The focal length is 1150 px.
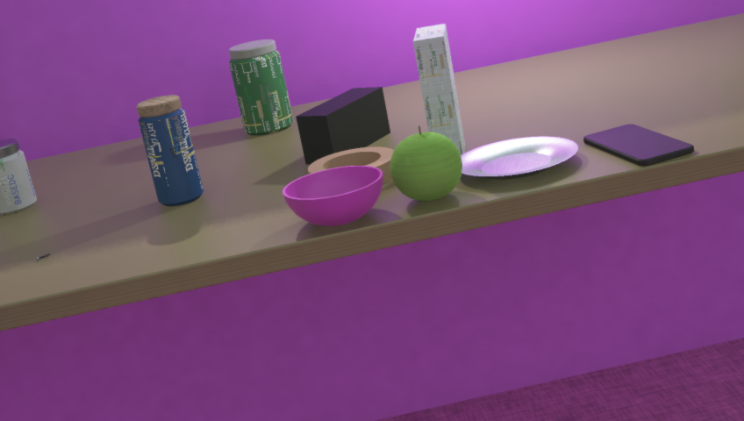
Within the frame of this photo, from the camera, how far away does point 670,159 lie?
1.32 meters

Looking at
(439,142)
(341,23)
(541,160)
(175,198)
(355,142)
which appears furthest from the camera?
(341,23)

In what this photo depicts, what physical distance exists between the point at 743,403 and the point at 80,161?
1206 mm

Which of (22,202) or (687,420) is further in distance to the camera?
(687,420)

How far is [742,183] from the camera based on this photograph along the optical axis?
214.6cm

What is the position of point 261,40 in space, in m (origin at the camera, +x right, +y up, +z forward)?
(-0.174, 0.268, 1.813)

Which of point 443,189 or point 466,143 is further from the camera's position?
point 466,143

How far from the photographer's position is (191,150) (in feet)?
4.94

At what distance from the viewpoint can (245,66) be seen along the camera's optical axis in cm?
176.5

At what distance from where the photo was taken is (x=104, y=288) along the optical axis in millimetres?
1271

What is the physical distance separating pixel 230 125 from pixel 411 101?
12.20 inches

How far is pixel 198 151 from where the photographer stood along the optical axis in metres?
1.78

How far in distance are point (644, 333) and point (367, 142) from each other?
859 millimetres

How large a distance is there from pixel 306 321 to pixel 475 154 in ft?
2.53

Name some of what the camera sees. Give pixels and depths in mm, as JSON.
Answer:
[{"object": "block", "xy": [343, 123], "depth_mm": 1575}, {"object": "plate", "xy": [517, 157], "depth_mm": 1425}]

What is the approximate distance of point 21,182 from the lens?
1.62 metres

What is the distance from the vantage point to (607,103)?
5.278 feet

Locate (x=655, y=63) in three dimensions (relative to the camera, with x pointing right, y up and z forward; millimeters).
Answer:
(439, 228, 1780)
